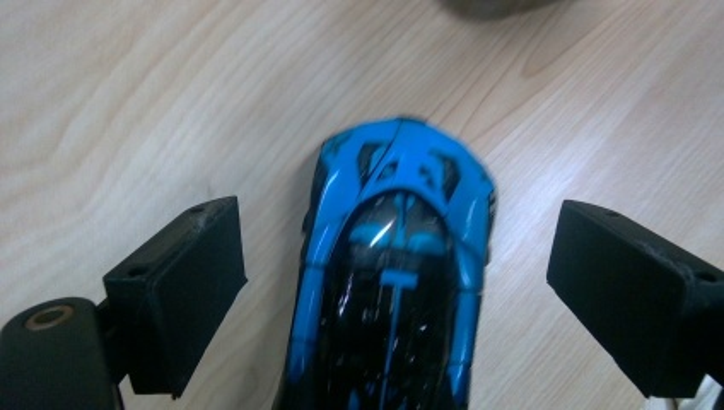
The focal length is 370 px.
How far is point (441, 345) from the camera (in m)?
0.114
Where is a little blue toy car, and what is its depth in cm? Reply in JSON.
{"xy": [398, 221], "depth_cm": 12.3}
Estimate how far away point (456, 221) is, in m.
0.123
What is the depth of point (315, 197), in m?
0.129
